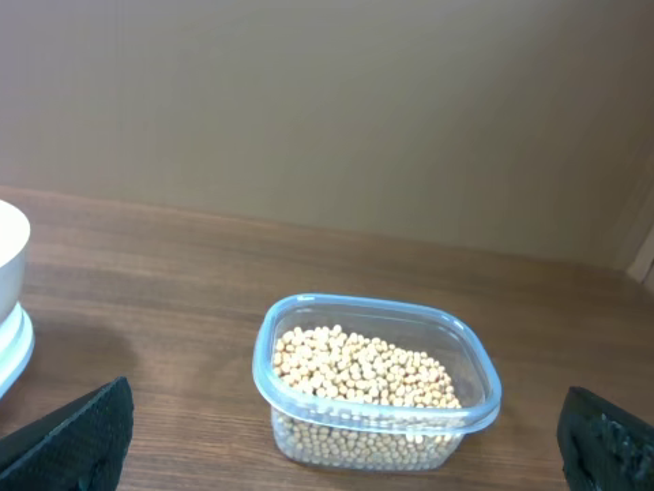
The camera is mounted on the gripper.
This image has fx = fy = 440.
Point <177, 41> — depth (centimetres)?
52.7 cm
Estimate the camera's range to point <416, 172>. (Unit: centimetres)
60.9 cm
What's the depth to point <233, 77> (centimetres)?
54.7 cm
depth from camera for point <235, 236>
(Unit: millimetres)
576 mm
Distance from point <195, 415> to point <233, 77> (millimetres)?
401 mm
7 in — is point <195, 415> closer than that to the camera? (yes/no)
no
